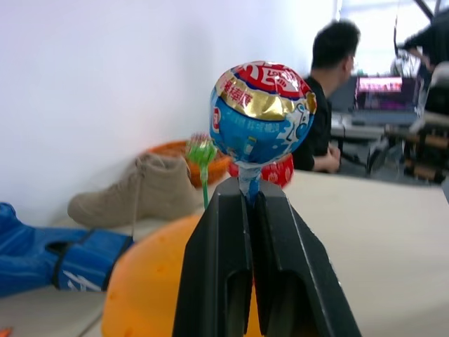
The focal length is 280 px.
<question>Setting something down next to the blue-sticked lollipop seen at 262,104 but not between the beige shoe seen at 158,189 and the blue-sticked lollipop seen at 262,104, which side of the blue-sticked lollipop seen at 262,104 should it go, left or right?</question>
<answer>Right</answer>
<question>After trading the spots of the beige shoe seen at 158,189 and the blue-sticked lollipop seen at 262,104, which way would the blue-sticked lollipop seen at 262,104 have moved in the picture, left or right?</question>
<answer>Left</answer>
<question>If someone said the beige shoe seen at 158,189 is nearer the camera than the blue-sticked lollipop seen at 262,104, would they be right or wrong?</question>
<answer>Wrong</answer>
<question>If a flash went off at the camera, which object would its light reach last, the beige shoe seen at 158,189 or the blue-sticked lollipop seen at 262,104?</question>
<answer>The beige shoe</answer>
